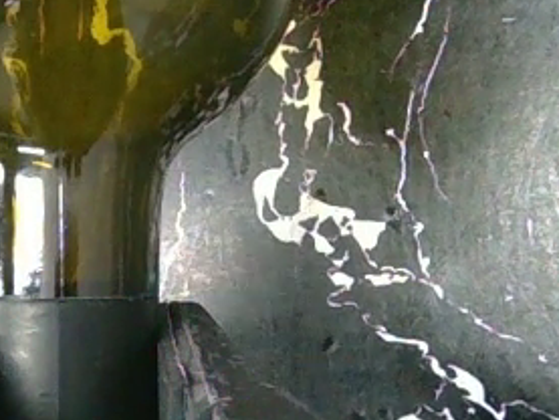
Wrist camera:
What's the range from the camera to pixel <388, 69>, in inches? Approximately 6.8in.
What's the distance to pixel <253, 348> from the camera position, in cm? About 18.6cm.
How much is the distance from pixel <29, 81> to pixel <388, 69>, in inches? About 3.2in, straight-line.
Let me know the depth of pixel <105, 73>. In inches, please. 4.4in.
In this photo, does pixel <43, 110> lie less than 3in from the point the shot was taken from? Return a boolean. false
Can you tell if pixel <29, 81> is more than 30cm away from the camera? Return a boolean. false
